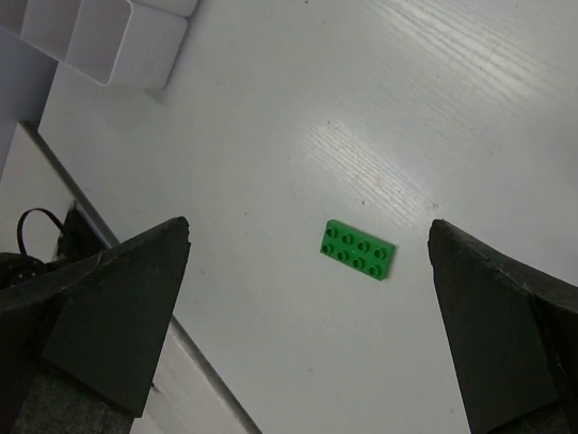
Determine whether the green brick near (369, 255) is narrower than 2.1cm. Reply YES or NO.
NO
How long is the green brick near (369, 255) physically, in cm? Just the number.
6.4
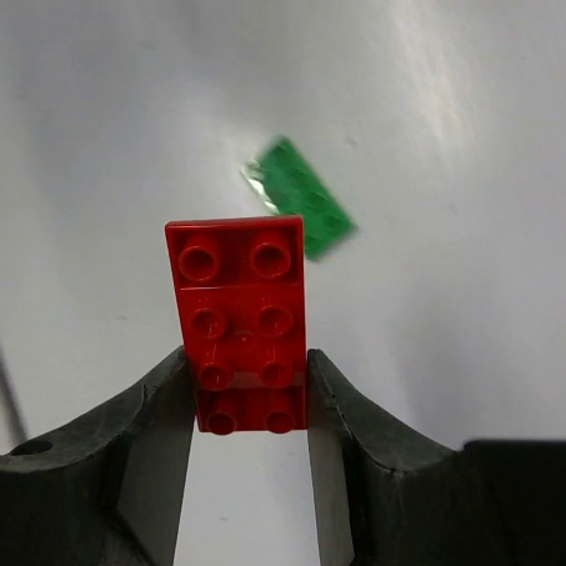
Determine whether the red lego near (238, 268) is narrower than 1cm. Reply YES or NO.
NO
